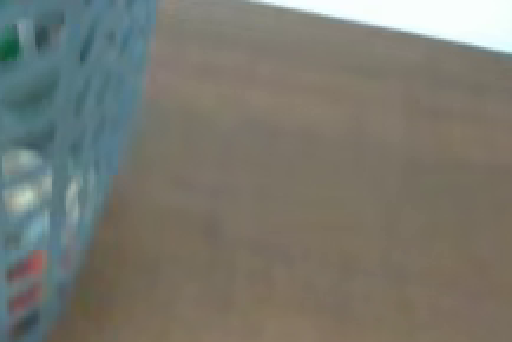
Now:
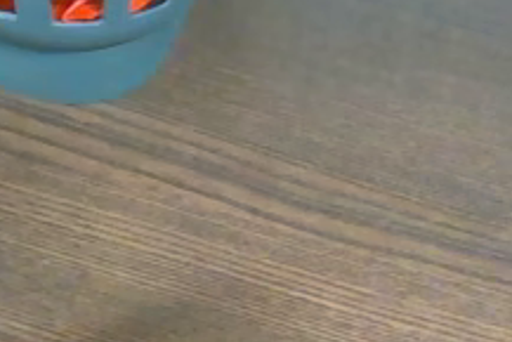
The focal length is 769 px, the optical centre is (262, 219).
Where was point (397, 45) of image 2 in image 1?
[234, 289]
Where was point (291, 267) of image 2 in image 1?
out of view
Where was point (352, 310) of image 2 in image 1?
out of view
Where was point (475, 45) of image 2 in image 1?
[297, 279]
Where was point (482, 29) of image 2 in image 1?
[304, 262]
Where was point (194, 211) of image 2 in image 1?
out of view
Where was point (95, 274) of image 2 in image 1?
out of view
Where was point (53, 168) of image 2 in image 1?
out of view
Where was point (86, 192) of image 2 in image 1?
out of view
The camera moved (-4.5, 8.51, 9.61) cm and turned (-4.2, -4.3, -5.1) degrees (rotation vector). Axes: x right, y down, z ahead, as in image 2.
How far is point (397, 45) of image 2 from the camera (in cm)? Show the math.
Match in image 1: (234, 289)
Lens distortion: small
Without the rotation = (234, 289) rotated by (4.2, 4.3, 5.1) degrees = (288, 232)
Disparity in y = 232 − 45 = 187 px
Pixels from centre = 232 − 219 = 13 px
Depth = (focal length × move down − pixels from centre × move ahead) / disparity = (769 × 8.51 − 13 × 9.61) / 187 = (6544.19 − 124.93) / 187 = 6419.26 / 187 = 34.3 cm
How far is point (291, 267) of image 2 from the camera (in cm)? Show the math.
Match in image 1: out of view, so can't triangulate
Estimated depth ≈ 25.8 cm
